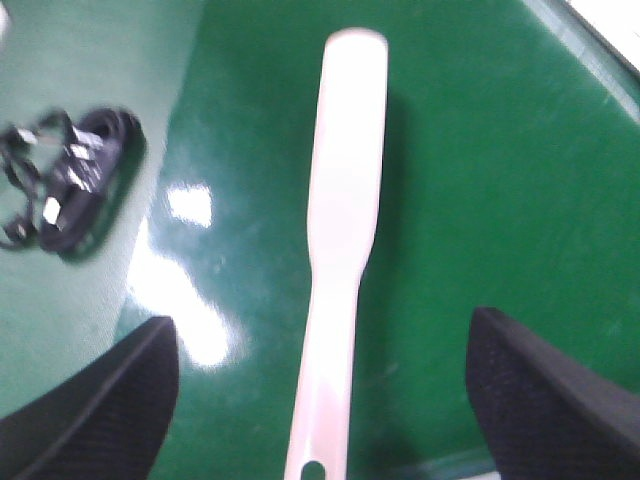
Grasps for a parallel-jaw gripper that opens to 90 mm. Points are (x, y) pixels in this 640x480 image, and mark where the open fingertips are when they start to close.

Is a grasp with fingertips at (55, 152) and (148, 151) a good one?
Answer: Yes

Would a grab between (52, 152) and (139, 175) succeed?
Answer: Yes

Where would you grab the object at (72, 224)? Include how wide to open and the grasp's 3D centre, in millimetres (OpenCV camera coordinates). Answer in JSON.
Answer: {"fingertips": [[44, 181], [140, 176]], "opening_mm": 63, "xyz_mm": [-151, -30, 327]}

